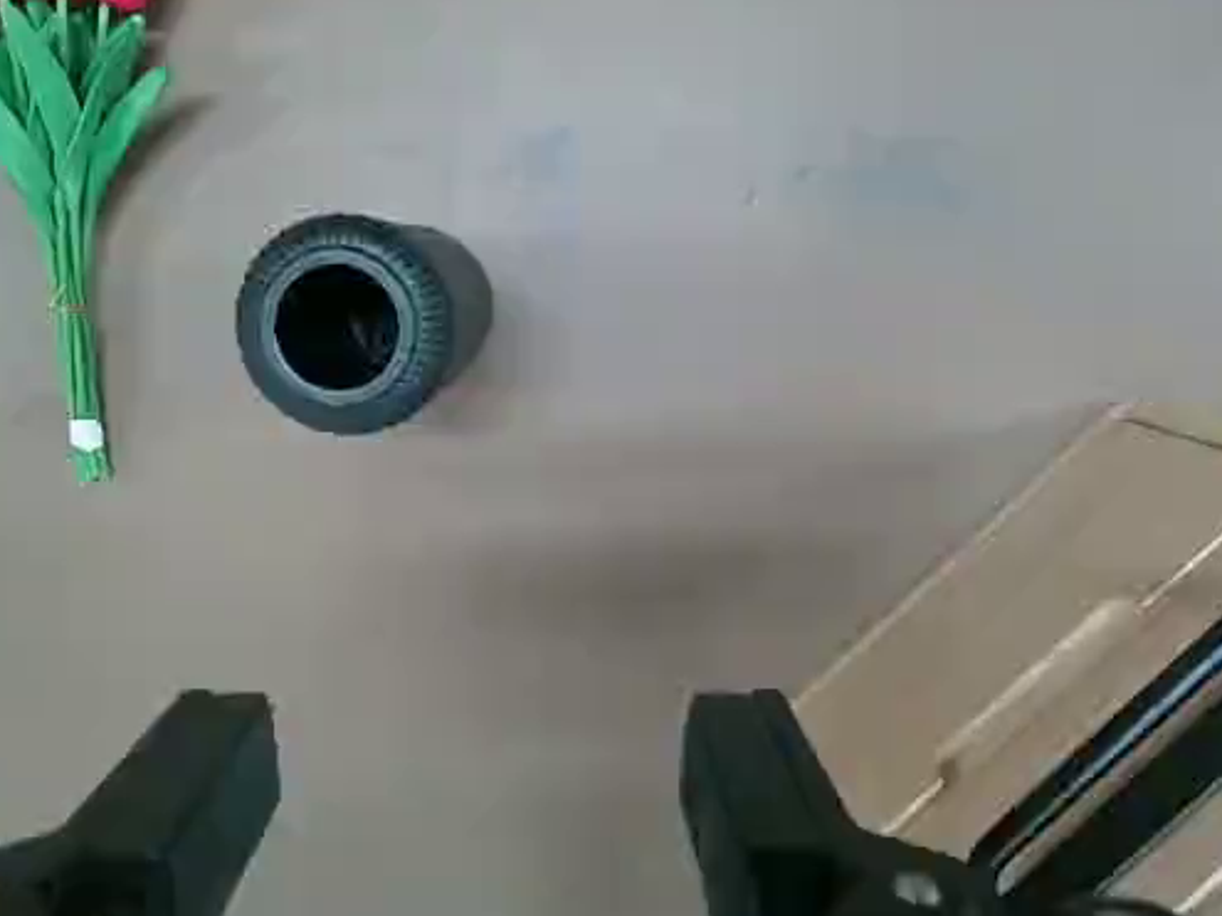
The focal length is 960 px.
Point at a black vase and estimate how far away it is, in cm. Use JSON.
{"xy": [361, 309], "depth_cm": 47.4}
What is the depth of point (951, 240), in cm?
57.2
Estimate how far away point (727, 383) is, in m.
0.591
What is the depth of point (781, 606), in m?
0.613
